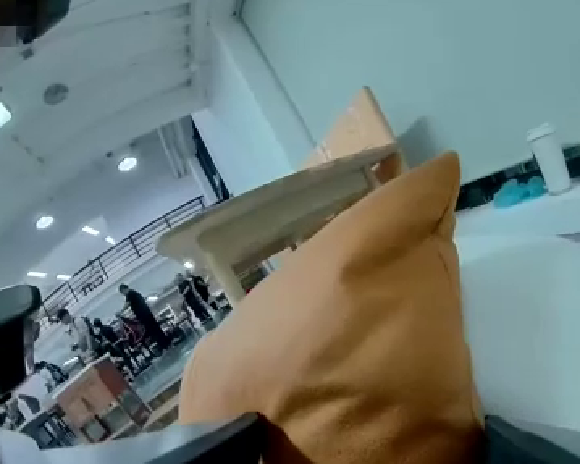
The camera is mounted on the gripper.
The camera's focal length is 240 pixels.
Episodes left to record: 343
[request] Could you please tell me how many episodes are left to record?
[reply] There are 343 episodes left to record.
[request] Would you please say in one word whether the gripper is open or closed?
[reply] Open
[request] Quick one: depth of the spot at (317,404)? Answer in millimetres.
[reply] Roughly 63 mm.
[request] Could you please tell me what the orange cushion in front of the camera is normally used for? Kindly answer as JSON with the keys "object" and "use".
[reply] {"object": "orange cushion", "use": "resting or leaning on for comfort"}
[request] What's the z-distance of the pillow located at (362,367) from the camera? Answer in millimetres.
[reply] Roughly 62 mm.
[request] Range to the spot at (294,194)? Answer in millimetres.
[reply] Roughly 771 mm.
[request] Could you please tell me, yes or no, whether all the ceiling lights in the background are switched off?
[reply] No, several of the ceiling lights are on.
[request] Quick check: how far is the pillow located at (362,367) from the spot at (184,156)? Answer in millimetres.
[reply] Roughly 8528 mm.
